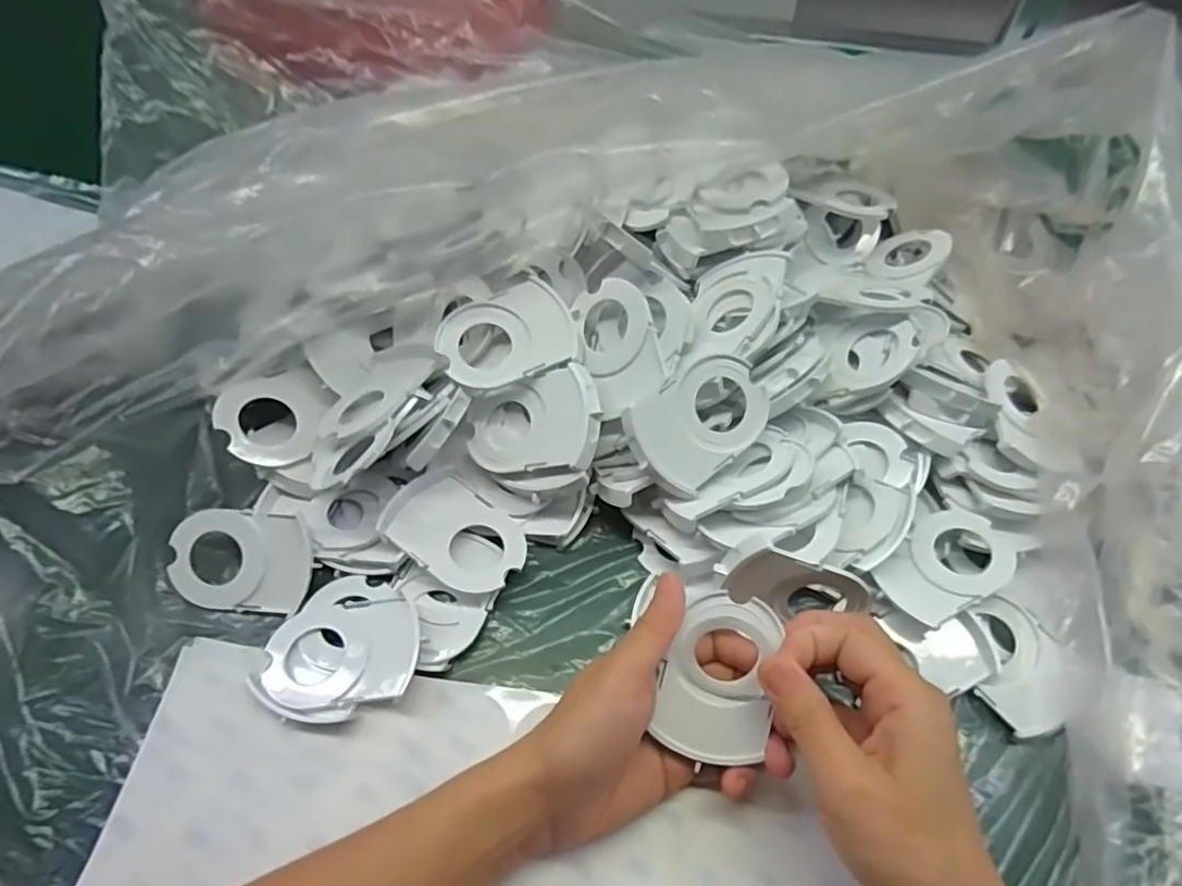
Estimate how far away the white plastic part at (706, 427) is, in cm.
34.1
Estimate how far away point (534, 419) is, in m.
0.349
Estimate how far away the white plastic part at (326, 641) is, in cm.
33.0
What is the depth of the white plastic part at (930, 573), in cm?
34.8
